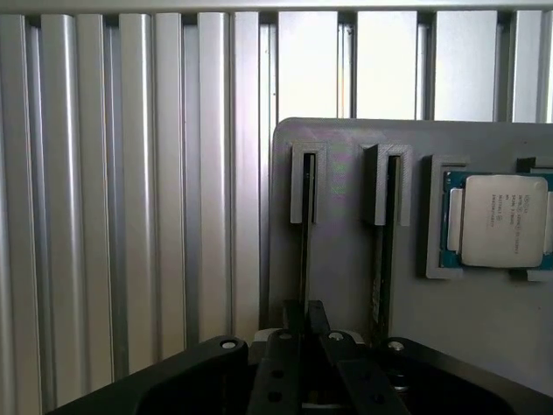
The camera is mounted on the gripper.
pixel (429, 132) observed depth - 16.8 centimetres.
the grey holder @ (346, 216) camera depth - 17.1 centimetres.
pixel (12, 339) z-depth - 18.3 centimetres.
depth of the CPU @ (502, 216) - 15.6 centimetres.
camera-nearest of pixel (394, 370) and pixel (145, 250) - Pixel (394, 370).
